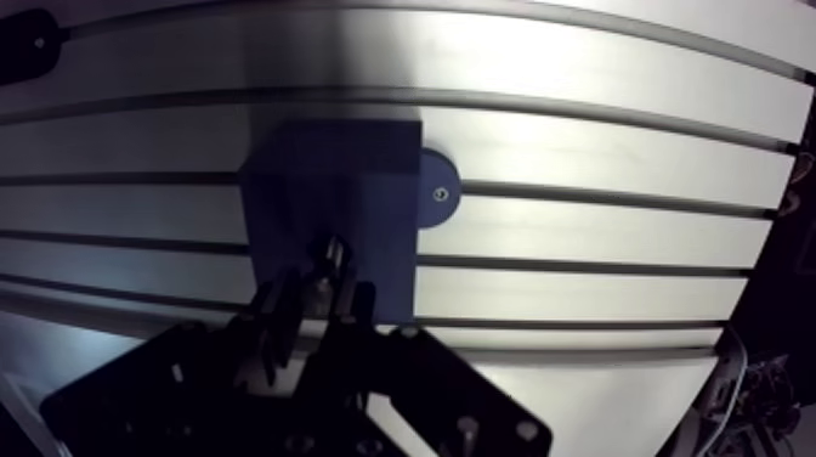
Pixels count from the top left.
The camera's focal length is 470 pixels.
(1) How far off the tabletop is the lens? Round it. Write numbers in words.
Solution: Nine inches
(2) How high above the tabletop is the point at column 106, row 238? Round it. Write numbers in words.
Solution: Zero inches
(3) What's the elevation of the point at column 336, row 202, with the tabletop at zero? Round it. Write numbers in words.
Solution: Three inches
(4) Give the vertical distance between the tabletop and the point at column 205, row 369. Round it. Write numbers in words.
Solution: Six inches
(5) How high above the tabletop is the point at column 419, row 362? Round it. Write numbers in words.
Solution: Six inches
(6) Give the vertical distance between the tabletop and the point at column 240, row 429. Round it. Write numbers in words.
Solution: Seven inches
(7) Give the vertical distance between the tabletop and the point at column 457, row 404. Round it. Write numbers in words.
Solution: Six inches
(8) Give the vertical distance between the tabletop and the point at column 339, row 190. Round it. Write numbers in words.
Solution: Three inches
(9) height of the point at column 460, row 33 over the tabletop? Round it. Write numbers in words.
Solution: Zero inches
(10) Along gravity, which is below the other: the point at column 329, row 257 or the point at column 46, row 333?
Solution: The point at column 46, row 333
